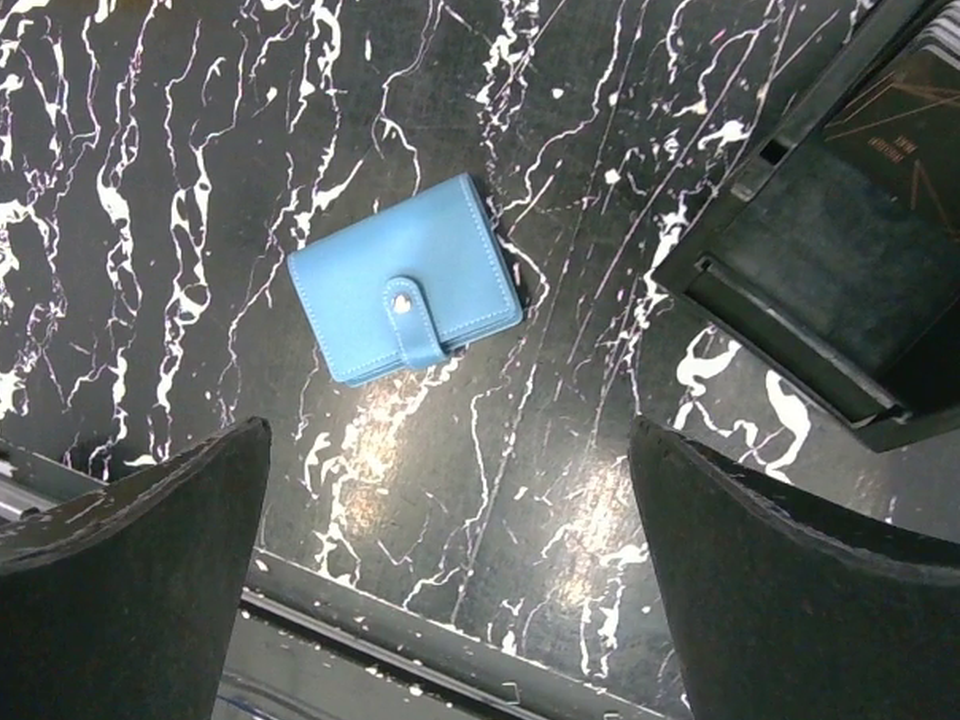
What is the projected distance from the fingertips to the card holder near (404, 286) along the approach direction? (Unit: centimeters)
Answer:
14.4 cm
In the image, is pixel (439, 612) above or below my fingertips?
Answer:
Below
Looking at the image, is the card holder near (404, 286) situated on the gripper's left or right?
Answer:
Left
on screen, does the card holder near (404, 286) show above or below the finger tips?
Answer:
Above
